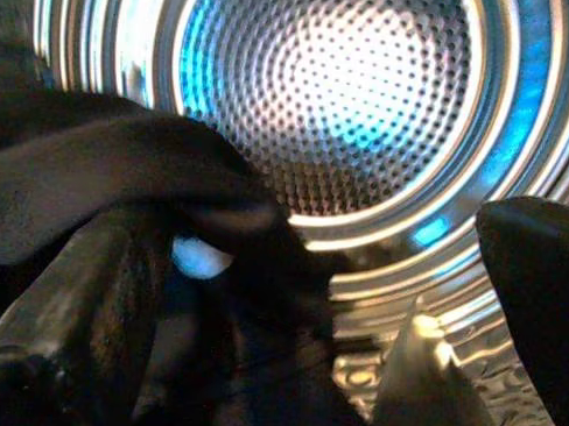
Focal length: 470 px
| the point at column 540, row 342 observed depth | 82 millimetres. |
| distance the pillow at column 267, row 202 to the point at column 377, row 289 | Pillow not visible. |
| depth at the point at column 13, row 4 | 470 millimetres. |
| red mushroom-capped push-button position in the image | Not in the image. |
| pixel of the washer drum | column 350, row 78 |
